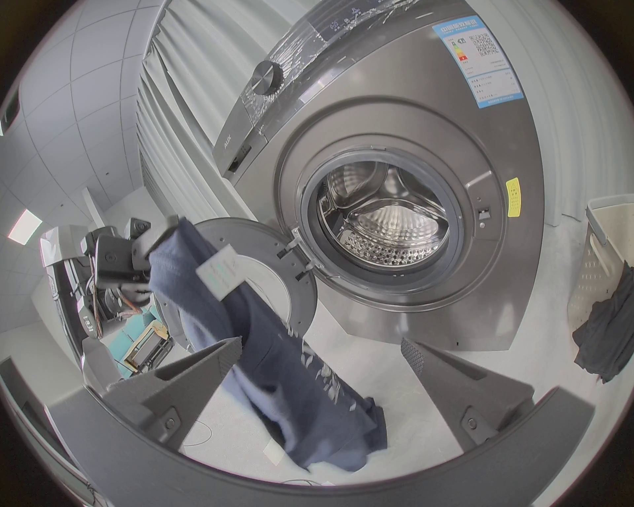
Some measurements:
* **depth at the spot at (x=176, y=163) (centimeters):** 122.0
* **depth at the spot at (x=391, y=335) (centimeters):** 52.7
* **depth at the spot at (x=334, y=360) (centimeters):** 65.0
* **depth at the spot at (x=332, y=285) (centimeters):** 51.1
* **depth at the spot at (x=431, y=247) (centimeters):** 53.1
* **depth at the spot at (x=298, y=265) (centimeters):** 44.0
